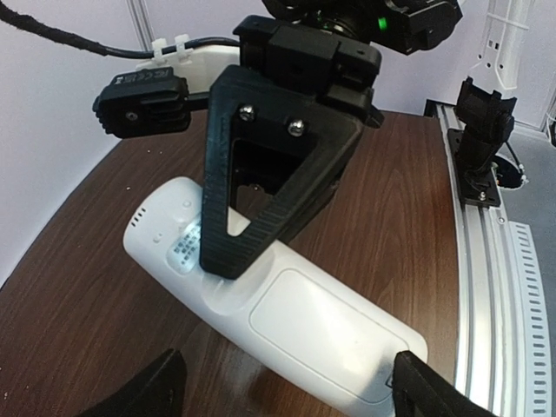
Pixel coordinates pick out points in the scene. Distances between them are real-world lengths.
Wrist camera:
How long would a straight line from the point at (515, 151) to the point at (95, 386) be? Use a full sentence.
The point at (515, 151) and the point at (95, 386) are 30.3 in apart.
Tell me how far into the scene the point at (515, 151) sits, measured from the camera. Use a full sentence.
The distance from the camera to the point at (515, 151) comes out to 17.3 in.
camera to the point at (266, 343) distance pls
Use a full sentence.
From where the picture was taken, the point at (266, 343) is about 3.8 in away.
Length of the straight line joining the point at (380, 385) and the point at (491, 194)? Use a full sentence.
As the crow flies, the point at (380, 385) to the point at (491, 194) is 16.1 in.
